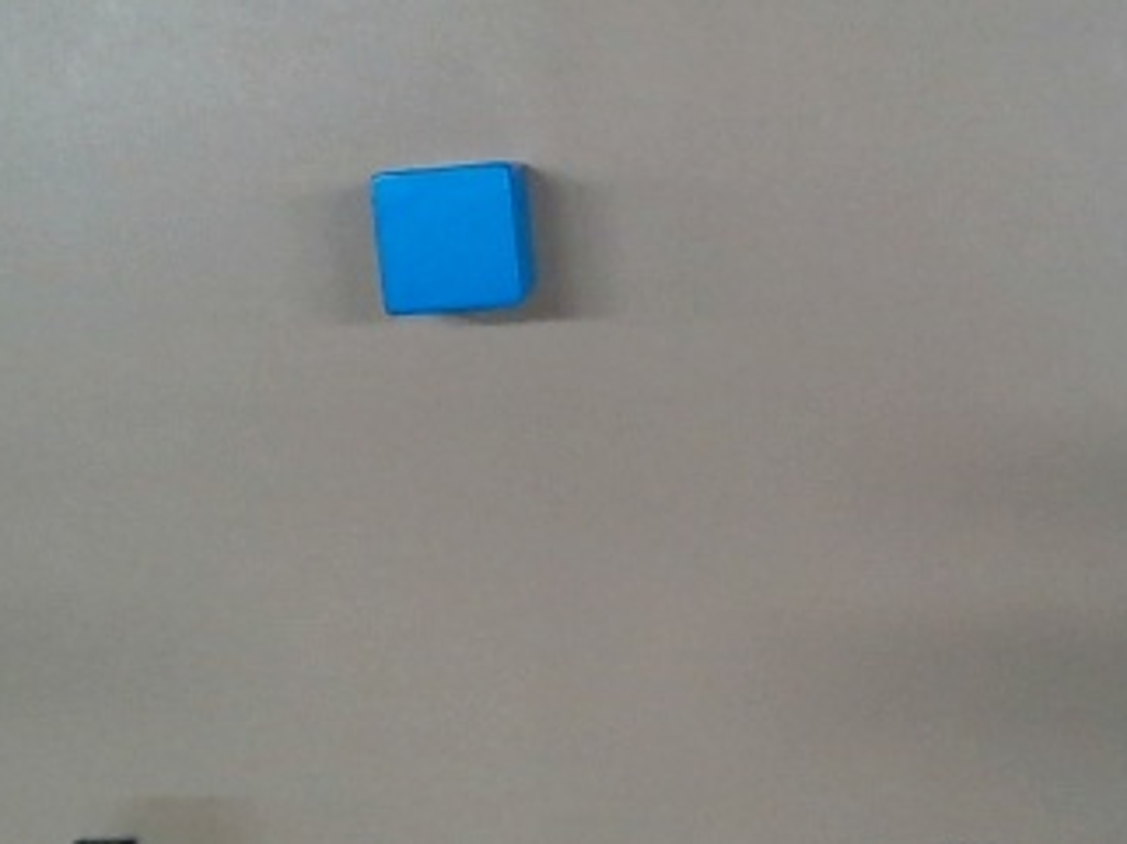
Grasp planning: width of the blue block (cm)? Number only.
5.5

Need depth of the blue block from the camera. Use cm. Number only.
47.3

